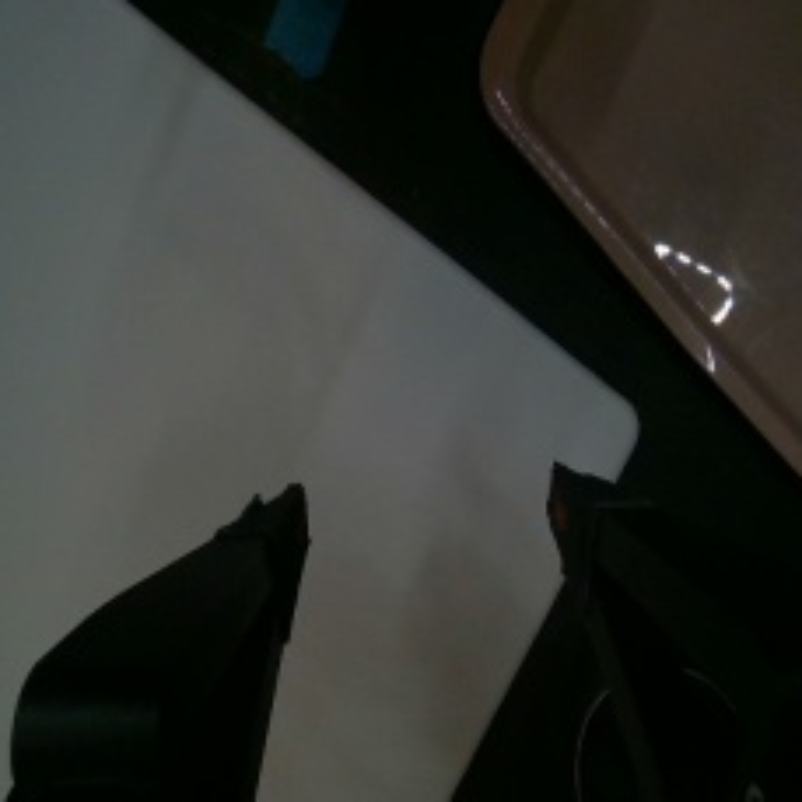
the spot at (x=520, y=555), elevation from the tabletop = 0 millimetres
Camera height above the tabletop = 204 millimetres
